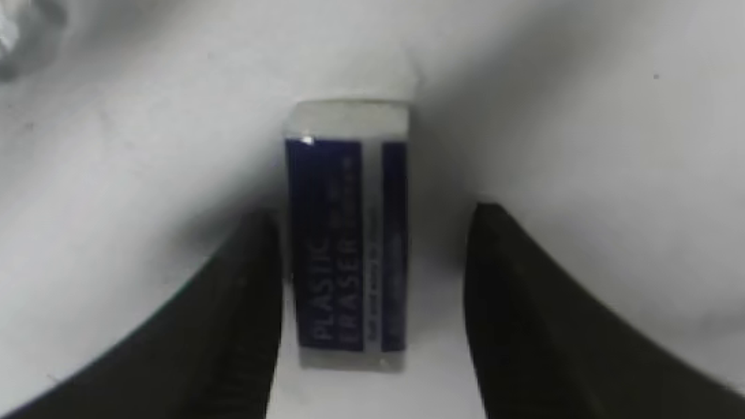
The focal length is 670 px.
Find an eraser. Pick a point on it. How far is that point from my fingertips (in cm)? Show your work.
Where the fingertips would meet: pixel (374, 263), depth ≈ 12.1 cm
Eraser: pixel (345, 146), depth ≈ 10.6 cm
Ahead = object depth - fingertip depth = 10.6 - 12.1 = -1.5 cm
Right of the fingertips ≈ -0.4 cm
Down from the fingertips ≈ -2.2 cm
Straight-line distance = √(ahead² + right² + down²) = √((-1.5)² + (-0.4)² + (-2.2)²) = 2.7 cm
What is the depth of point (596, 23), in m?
0.10
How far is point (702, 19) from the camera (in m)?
0.10
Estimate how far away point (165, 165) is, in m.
0.12
